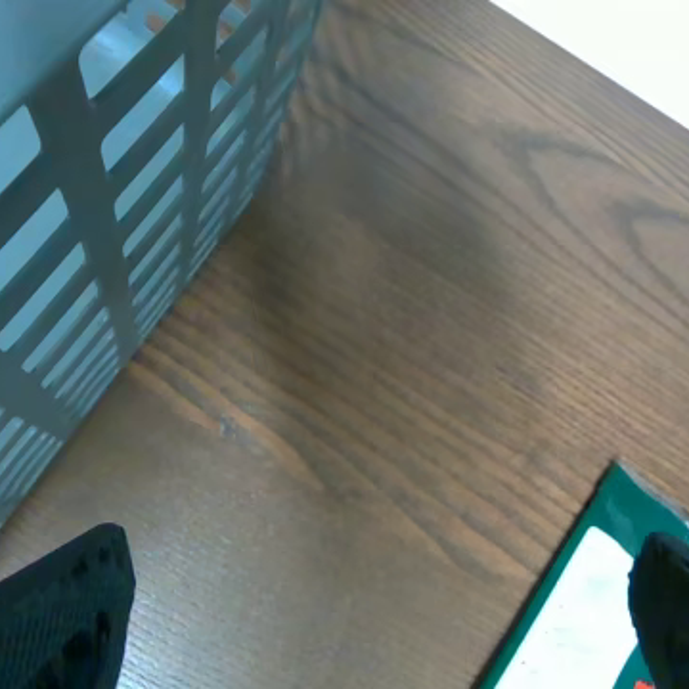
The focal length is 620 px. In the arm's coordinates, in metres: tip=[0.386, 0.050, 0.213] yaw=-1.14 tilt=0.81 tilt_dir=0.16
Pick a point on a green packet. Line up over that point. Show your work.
Green packet: at (571, 640)
Going straight down, the gripper lands at: (249, 552)
Gap right in the image ≈ 0.168 m
Gap up in the image ≈ -0.042 m
Image right, in the arm's axes = (cos(yaw), sin(yaw)) = (cos(-1.14), sin(-1.14)) = (0.418, -0.909)
Image up, in the arm's axes = (-sin(yaw), cos(yaw)) = (0.909, 0.418)
Move = gap right × image right + gap up × image up = 0.168 × (0.418, -0.909) + (-0.042) × (0.909, 0.418) = (0.032, -0.170) m
Goal = tip + move = (0.386, 0.050) + (0.032, -0.170) = (0.418, -0.120) m
Length of the move = √(0.032² + (-0.170)²) = 0.173 m
Lined up before moving (within 0.02 m)? 0.173 ≥ 0.02, so no
